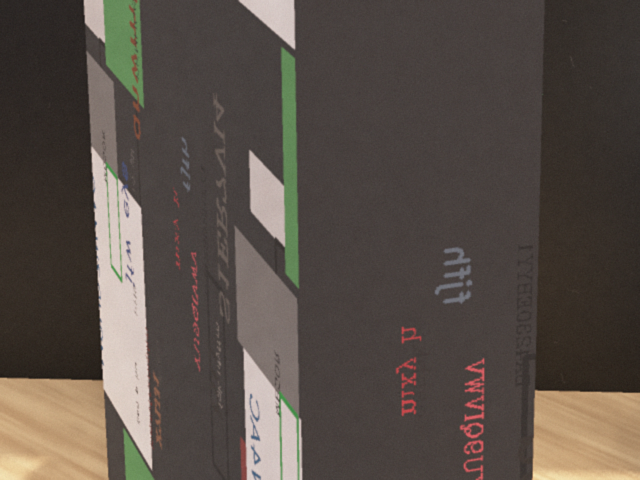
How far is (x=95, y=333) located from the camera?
73.5 cm

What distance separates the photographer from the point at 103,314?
637mm

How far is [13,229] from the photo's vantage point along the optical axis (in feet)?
2.38

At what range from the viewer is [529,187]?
46.1cm

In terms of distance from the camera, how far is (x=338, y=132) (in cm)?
44.3

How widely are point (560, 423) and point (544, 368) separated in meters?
0.03

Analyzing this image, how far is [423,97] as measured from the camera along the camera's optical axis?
446 millimetres

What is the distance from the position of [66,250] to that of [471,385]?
0.909 ft

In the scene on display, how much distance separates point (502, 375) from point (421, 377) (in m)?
0.02

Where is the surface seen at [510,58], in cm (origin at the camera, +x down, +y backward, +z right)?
(-3.5, -44.9, 3.7)

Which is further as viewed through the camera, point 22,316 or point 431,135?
point 22,316

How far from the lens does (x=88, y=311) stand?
73.2cm

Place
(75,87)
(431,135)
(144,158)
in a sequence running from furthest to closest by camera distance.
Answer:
(75,87), (144,158), (431,135)

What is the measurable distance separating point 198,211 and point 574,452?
8.29 inches

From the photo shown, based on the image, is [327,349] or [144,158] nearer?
[327,349]

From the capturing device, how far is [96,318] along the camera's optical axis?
73.3 centimetres

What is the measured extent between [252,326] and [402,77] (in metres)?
0.07

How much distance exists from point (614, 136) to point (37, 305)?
0.19 m

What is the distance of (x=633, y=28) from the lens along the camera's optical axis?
26.94 inches

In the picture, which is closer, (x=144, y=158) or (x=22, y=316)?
(x=144, y=158)

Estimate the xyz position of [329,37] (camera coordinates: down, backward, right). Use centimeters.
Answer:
(-3.8, -43.5, 0.2)

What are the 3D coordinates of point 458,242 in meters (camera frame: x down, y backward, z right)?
(0.001, -0.460, 0.028)

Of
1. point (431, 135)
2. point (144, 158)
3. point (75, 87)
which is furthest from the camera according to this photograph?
point (75, 87)
